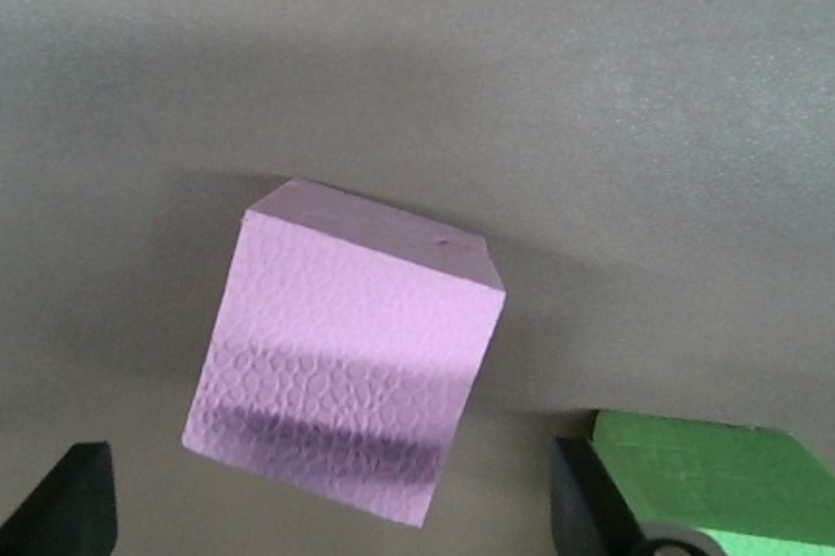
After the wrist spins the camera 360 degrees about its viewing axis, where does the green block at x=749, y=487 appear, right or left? Right.
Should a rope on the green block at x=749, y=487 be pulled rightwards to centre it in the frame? No.
